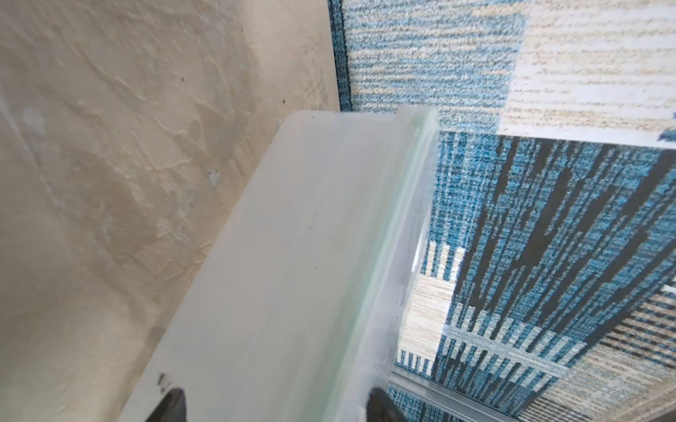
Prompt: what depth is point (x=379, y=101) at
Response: Depth: 0.281 meters.

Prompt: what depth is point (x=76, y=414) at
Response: Depth: 0.091 meters.

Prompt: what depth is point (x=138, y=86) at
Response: Depth: 0.094 meters.

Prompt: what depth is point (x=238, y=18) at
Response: Depth: 0.131 meters.

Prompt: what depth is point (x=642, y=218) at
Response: Depth: 0.288 meters.

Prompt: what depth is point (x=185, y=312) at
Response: Depth: 0.123 meters.

